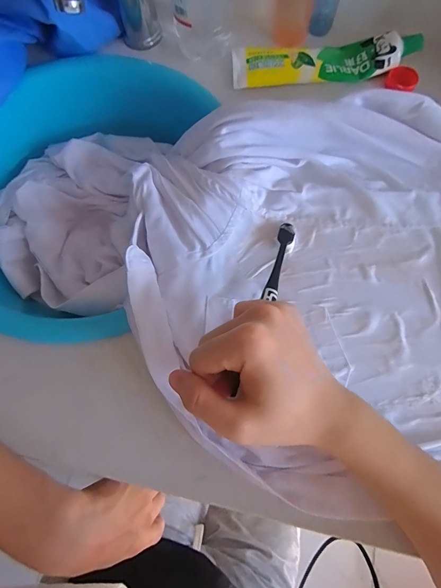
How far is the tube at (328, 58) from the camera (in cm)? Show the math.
Endpoints: (232, 72), (422, 50)
Physical span: about 21.3 cm
Span in pixels = sqrt((422 - 232)^2 + (72 - 50)^2) = 191 px
Focal length: about 320 px
Distance from the camera = focal length * physical span / span in pixels = 320 * 21.3 / 191 = 35.7 cm
